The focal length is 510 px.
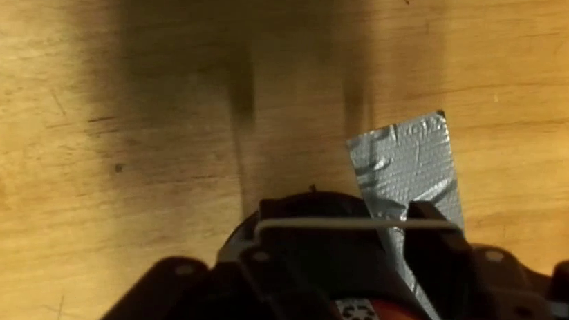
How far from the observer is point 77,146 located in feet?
0.73

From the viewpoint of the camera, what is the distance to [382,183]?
24.9 cm

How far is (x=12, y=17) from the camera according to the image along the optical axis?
19.9 centimetres

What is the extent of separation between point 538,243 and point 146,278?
23.2 centimetres

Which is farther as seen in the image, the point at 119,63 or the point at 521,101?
the point at 521,101

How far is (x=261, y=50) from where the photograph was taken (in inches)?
8.62

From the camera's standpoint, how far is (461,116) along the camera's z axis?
0.24 m

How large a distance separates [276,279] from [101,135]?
0.14 meters

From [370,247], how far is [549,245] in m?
0.11

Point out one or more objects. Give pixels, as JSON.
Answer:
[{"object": "pale rubber band", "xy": [336, 223]}]

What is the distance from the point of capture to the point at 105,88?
0.21 meters

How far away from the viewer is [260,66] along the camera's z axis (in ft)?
0.73

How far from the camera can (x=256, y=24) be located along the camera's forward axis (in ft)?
0.70

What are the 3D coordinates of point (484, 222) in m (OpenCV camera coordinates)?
(0.102, 0.032, 0.266)

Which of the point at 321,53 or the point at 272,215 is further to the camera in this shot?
the point at 321,53

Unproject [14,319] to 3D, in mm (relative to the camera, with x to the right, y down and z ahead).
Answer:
(-135, 80, 246)

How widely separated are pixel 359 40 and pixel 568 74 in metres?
0.10

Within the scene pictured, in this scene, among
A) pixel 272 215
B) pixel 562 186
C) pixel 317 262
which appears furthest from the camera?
pixel 562 186
